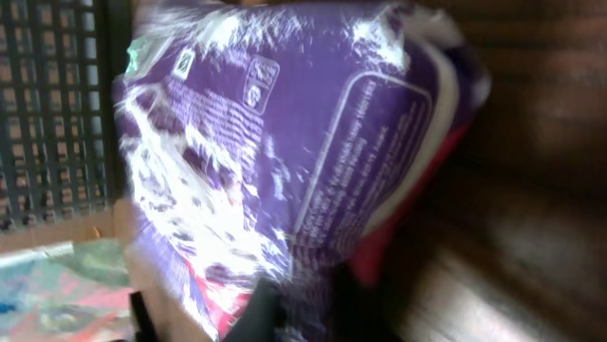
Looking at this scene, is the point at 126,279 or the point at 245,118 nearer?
the point at 245,118

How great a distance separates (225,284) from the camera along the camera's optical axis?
4.00 inches

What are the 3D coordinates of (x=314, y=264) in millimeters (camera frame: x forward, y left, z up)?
(75, -3, -23)

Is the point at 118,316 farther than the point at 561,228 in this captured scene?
Yes

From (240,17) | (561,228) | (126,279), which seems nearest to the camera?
(561,228)

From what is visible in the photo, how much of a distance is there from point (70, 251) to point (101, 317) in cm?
28.3

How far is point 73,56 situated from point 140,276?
1.273 ft

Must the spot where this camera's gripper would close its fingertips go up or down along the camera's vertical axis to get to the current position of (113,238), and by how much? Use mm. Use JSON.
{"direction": "down", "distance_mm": 172}

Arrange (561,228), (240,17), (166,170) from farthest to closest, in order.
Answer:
1. (166,170)
2. (240,17)
3. (561,228)

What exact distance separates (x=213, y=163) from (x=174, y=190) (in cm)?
3.2

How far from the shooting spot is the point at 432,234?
96 mm

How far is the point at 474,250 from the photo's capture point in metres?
0.086

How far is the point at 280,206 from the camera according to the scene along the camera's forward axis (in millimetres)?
77

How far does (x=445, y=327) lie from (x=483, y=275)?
0.89 inches

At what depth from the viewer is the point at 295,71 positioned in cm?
7.4

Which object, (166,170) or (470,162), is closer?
(470,162)

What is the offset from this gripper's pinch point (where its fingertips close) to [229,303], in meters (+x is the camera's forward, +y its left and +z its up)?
(0.008, 0.024, -0.010)

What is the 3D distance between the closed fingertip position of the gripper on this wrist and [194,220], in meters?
0.043

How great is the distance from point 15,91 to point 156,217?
396 millimetres

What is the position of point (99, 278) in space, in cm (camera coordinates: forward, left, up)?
(93.5, 61.9, -33.4)

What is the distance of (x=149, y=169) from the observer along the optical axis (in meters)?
0.130

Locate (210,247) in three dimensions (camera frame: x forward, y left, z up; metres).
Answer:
(0.105, 0.031, -0.027)

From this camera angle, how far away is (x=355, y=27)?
6.5 centimetres

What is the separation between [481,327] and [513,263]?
0.073 feet

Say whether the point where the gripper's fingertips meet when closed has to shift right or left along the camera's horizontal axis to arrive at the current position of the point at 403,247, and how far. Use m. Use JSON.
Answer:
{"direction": "right", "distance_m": 0.035}

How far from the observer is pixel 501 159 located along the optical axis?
3.10 inches

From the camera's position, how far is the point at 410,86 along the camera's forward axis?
0.061 m
